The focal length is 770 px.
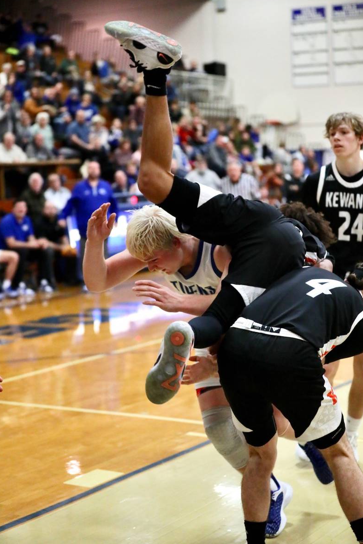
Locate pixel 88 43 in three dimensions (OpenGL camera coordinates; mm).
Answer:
(-3098, 7629, -25661)

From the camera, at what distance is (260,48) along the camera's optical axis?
2706 cm

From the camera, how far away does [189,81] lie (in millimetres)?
25254

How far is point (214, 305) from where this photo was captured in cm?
305

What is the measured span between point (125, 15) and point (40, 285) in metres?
17.3

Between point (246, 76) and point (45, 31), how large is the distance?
821cm

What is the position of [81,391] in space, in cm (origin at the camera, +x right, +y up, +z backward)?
(-82, -99, -635)

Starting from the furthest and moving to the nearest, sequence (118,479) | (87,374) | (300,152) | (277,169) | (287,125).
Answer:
(287,125), (300,152), (277,169), (87,374), (118,479)

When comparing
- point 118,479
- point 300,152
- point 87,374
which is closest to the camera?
point 118,479

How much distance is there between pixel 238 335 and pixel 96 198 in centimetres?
984

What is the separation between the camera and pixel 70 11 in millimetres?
27143

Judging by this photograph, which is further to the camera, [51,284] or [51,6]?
[51,6]

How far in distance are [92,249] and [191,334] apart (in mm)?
1046

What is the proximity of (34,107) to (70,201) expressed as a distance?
152 inches

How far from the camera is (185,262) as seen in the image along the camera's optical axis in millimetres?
3517

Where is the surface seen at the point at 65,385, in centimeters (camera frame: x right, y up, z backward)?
(-100, -97, -658)

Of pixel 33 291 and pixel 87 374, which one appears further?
pixel 33 291

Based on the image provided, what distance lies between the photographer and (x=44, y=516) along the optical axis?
3.88 meters

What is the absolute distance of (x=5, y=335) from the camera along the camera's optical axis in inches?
346

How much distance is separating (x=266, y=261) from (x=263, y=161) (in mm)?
20340

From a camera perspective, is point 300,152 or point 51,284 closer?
point 51,284

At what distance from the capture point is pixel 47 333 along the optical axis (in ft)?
29.1

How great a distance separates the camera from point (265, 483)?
10.3 feet
